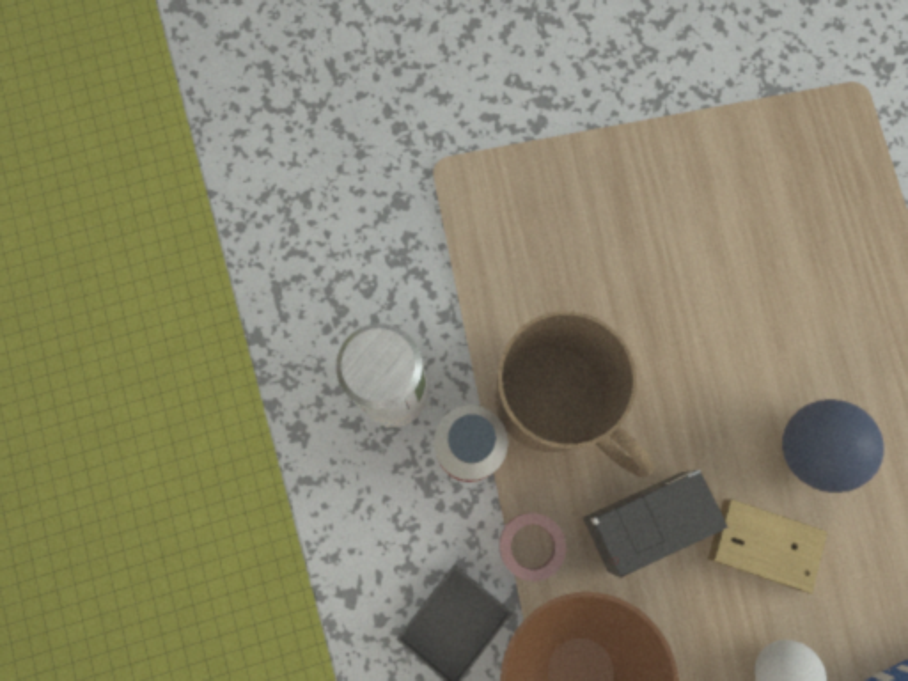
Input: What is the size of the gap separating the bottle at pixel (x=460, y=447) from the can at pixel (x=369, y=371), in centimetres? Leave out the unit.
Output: 2
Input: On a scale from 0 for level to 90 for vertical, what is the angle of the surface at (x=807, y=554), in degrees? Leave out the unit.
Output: 1
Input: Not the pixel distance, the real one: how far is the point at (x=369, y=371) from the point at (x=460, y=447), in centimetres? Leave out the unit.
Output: 7
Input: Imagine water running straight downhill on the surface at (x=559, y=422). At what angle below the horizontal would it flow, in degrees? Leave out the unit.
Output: 0
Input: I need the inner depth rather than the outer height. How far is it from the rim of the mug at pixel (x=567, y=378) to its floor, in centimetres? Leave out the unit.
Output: 10
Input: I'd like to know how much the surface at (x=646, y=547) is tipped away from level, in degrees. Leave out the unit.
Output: 0
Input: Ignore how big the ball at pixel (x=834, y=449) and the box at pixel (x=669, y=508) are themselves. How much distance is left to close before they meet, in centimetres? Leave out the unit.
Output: 7
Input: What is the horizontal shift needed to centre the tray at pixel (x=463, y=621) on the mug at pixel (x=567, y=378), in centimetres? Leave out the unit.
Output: 18
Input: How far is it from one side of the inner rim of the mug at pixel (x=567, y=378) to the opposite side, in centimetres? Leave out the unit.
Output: 8
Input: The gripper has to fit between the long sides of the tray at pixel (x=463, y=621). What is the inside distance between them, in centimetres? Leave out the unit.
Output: 5
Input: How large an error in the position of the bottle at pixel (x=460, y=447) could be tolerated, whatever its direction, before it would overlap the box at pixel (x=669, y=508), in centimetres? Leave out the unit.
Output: 7
